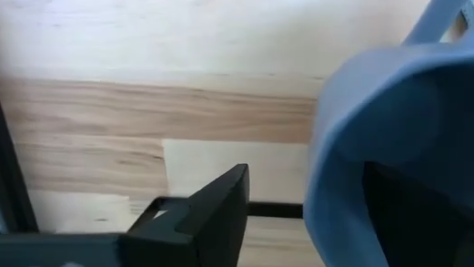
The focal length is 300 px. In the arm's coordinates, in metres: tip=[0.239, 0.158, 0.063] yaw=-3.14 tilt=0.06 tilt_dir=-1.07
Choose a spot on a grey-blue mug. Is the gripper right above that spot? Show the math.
Grey-blue mug: pixel (438, 139)
Going straight down, the gripper lands at: (298, 120)
Gap right in the picture ≈ 0.077 m
Gap up in the picture ≈ -0.005 m
Picture right, in the arm's axes = (cos(yaw), sin(yaw)) = (cos(-3.14), sin(-3.14)) = (-1.000, -0.002)
Picture up, in the arm's axes = (-sin(yaw), cos(yaw)) = (0.002, -1.000)
Move = gap right × picture right + gap up × picture up = 0.077 × (-1.000, -0.002) + (-0.005) × (0.002, -1.000) = (-0.077, 0.005) m
New position = tip + move = (0.239, 0.158) + (-0.077, 0.005) = (0.162, 0.163) m
Distance to move = √((-0.077)² + 0.005²) = 0.077 m
Lined up (within 0.02 m)? 0.077 ≥ 0.02, so no
